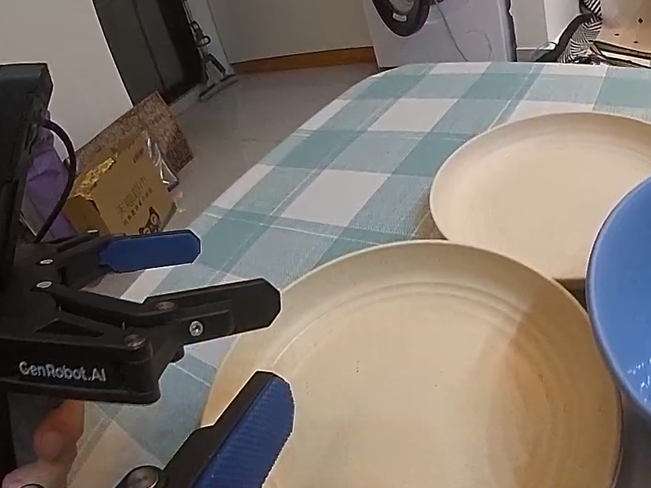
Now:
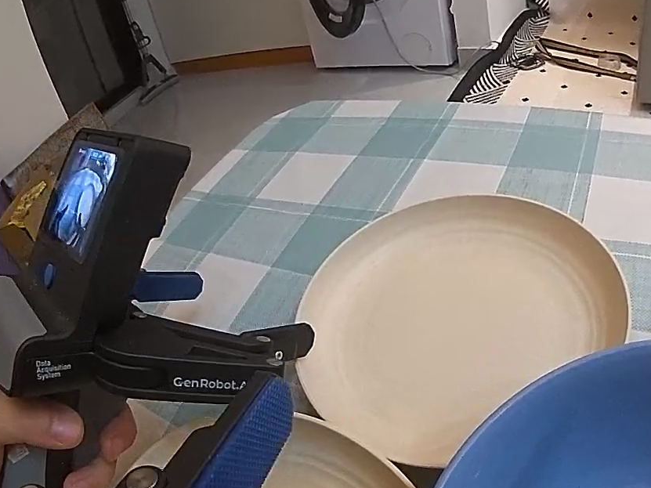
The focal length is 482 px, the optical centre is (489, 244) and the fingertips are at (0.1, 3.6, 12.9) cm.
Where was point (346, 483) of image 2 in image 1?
[483, 303]
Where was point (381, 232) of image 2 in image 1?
[495, 140]
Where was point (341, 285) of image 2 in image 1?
[465, 177]
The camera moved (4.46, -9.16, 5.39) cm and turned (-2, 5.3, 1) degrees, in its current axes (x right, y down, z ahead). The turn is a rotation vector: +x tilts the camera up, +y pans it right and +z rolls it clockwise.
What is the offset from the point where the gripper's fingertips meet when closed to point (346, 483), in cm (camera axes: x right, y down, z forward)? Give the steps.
Match in image 1: (483, 303)
Lens distortion: too large to triangulate
Estimated depth ~ 20.8 cm
Right of the camera ~ -7.0 cm
Down from the camera ~ 11.8 cm
Offset = (right, down, depth) - fingertips = (-7.0, 11.8, 20.8) - (0.1, 3.6, 12.9) = (-7.1, 8.2, 7.9) cm
If I closed now, would that point be between the fingertips? no
